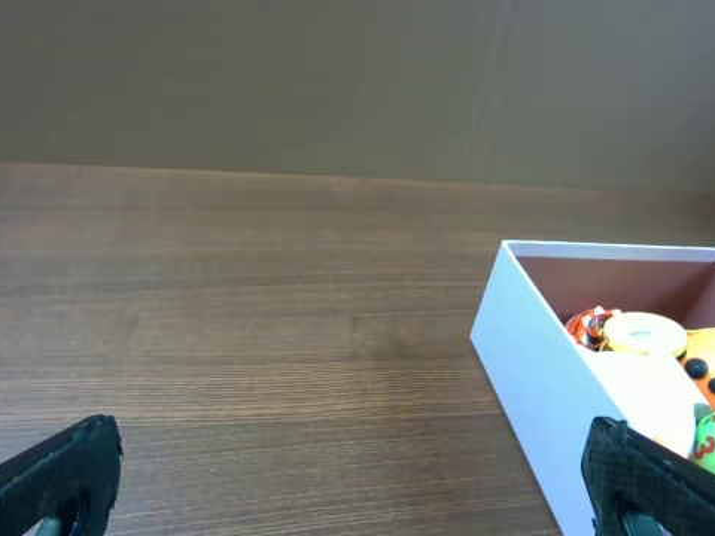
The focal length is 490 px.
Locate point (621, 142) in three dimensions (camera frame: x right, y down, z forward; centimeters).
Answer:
(36.6, -17.5, 66.9)

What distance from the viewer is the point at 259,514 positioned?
0.830ft

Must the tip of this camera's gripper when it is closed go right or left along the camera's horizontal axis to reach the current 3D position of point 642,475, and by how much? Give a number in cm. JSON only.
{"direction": "right", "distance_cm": 4.7}

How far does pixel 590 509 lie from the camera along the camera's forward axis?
23.4cm

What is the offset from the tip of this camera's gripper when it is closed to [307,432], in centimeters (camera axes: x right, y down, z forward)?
(-2.9, 6.8, 20.4)

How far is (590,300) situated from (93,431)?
0.377 m

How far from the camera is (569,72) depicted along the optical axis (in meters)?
0.601

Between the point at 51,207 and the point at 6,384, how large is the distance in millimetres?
249

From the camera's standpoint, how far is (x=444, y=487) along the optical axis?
0.278 m

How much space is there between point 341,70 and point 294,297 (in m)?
0.297

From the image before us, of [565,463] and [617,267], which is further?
[617,267]

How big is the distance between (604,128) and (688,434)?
1.683 ft

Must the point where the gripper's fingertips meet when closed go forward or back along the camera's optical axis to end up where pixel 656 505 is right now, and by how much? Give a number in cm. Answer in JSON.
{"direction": "back", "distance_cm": 2.2}

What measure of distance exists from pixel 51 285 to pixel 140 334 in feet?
0.331

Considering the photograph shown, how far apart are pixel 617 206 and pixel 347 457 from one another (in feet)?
1.808

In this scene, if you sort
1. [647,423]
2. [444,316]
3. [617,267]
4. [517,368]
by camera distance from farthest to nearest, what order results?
[444,316]
[617,267]
[517,368]
[647,423]

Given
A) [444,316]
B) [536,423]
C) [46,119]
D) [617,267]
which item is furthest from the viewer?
[46,119]

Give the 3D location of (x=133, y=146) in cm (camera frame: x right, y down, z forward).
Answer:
(-26.9, -14.6, 57.5)

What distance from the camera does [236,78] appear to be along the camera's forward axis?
54.9cm

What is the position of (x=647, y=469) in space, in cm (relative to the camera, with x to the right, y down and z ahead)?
(4.5, 3.2, 7.5)

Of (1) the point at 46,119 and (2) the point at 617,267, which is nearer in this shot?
(2) the point at 617,267

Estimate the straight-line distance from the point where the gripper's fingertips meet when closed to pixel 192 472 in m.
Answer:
0.211

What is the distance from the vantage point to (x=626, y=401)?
259mm

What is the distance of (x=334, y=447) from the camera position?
0.959ft

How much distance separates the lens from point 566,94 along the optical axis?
617mm

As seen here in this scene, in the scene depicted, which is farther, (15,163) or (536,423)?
(15,163)

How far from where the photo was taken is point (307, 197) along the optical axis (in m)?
0.572
